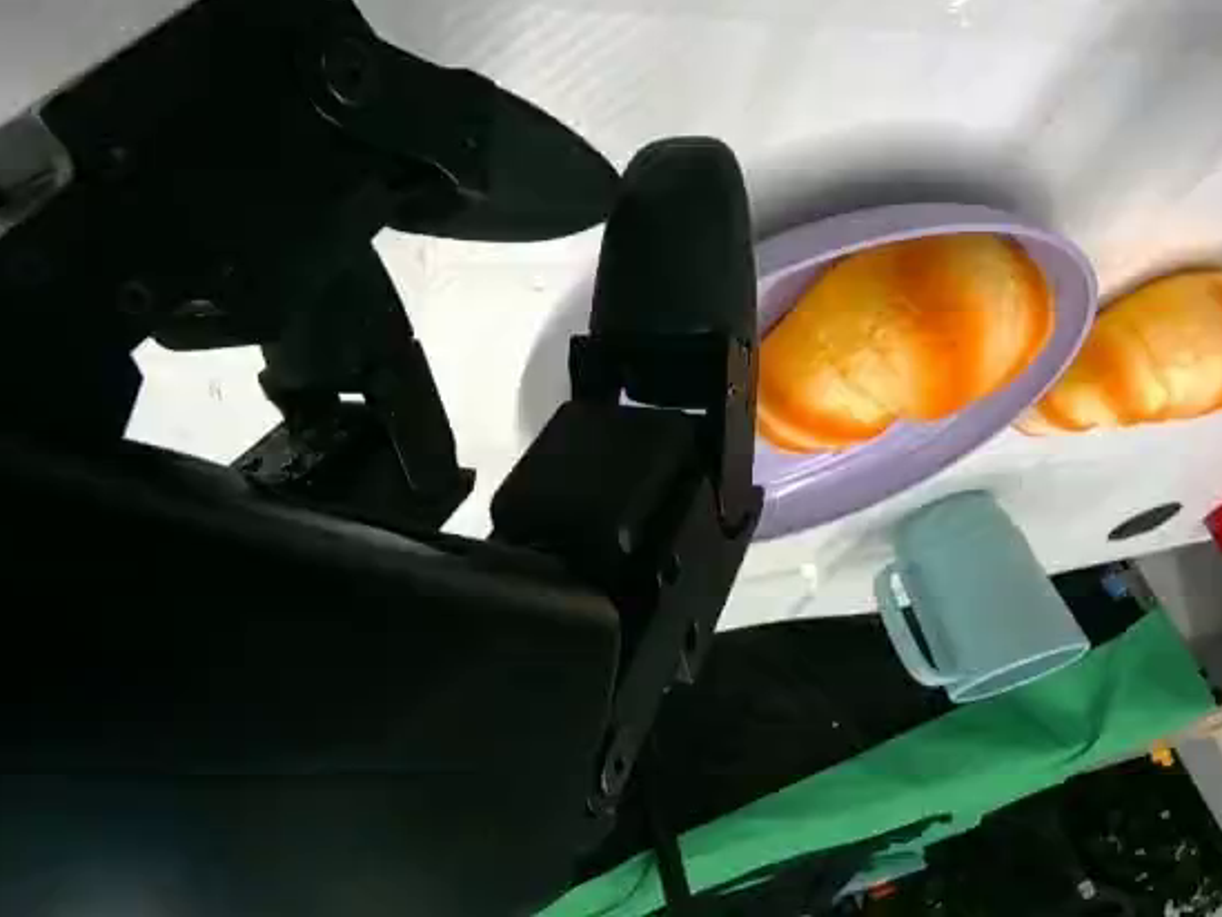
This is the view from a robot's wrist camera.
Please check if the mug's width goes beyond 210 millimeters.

No

